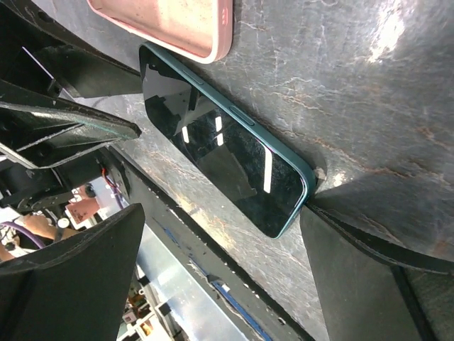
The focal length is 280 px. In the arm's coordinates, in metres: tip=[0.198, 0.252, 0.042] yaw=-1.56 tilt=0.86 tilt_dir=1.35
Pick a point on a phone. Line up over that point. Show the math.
Phone: at (257, 172)
Going straight down, the gripper lands at: (256, 187)
Gap right in the image: about 0.000 m
Gap up in the image: about 0.012 m
Image right, in the arm's axes = (cos(yaw), sin(yaw)) = (cos(-1.56), sin(-1.56)) = (0.011, -1.000)
Image up, in the arm's axes = (-sin(yaw), cos(yaw)) = (1.000, 0.011)
Move = gap right * image right + gap up * image up = 0.000 * (0.011, -1.000) + 0.012 * (1.000, 0.011) = (0.012, 0.000) m
Goal = tip + move = (0.198, 0.252) + (0.012, 0.000) = (0.210, 0.252) m
Distance to move = sqrt(0.012^2 + 0.000^2) = 0.012 m
Lined up before the move (within 0.02 m)? 0.012 < 0.02, so yes
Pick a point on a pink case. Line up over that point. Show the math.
Pink case: at (194, 28)
Going straight down, the gripper lands at: (256, 187)
Gap right in the image: about -0.057 m
Gap up in the image: about 0.076 m
Image right, in the arm's axes = (cos(yaw), sin(yaw)) = (cos(-1.56), sin(-1.56)) = (0.011, -1.000)
Image up, in the arm's axes = (-sin(yaw), cos(yaw)) = (1.000, 0.011)
Move = gap right * image right + gap up * image up = -0.057 * (0.011, -1.000) + 0.076 * (1.000, 0.011) = (0.075, 0.058) m
Goal = tip + move = (0.198, 0.252) + (0.075, 0.058) = (0.273, 0.310) m
Distance to move = sqrt(0.075^2 + 0.058^2) = 0.095 m
Lined up before the move (within 0.02 m)? 0.095 >= 0.02, so no
